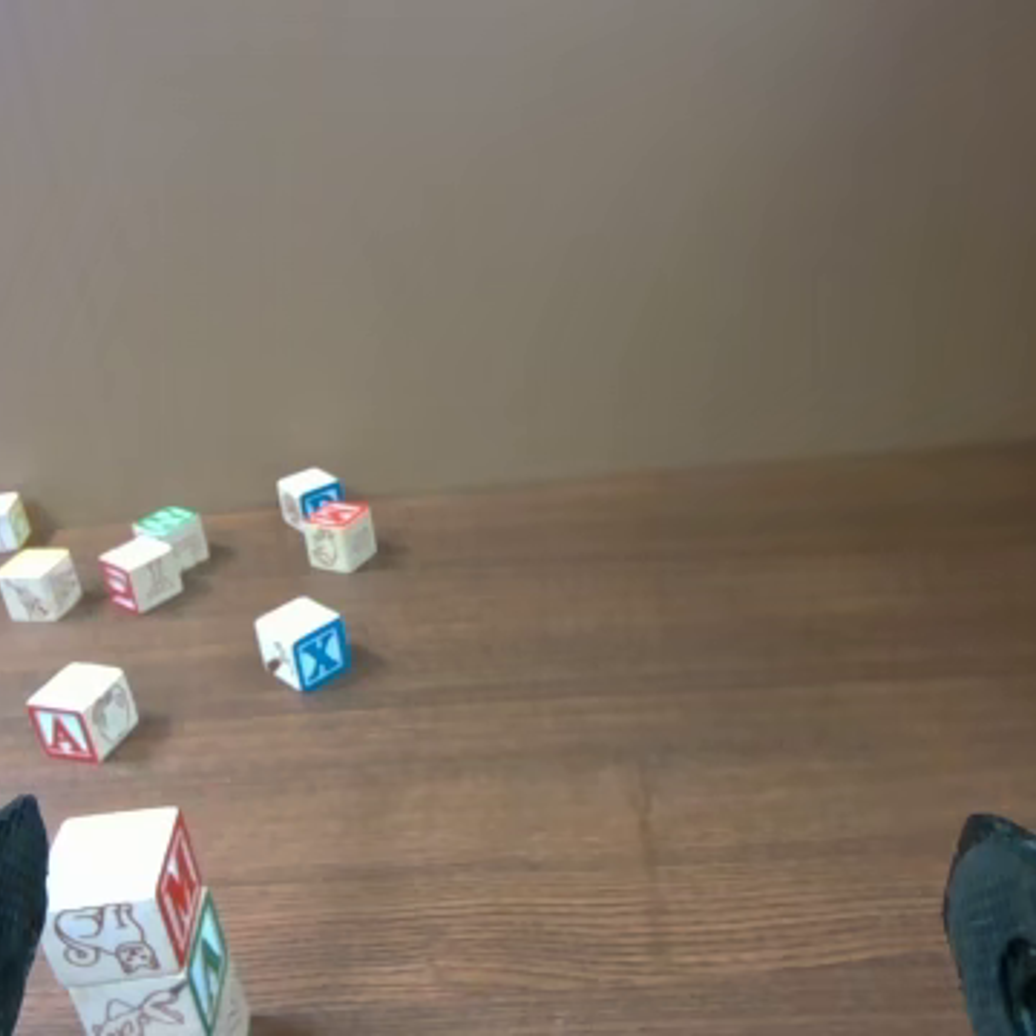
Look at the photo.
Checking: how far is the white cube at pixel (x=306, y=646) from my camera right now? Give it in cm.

The camera is 43.8 centimeters from the white cube at pixel (x=306, y=646).

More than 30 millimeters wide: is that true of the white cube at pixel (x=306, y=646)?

Yep.

